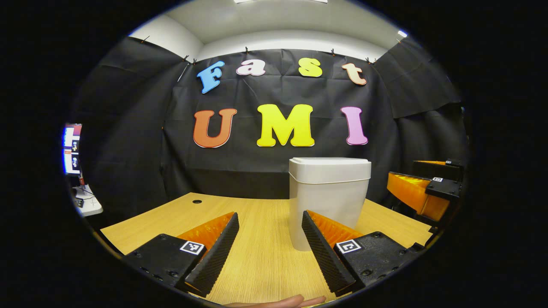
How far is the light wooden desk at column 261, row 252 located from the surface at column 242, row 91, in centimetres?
Approx. 102.0 centimetres.
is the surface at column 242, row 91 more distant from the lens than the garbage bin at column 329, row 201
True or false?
True.
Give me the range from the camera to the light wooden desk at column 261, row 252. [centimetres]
Approx. 28.1 centimetres.
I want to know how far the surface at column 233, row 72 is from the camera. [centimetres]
Approx. 85.9 centimetres.
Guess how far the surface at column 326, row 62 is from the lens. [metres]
Approx. 0.857 metres.
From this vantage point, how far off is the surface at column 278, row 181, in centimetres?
Approx. 78.5 centimetres.
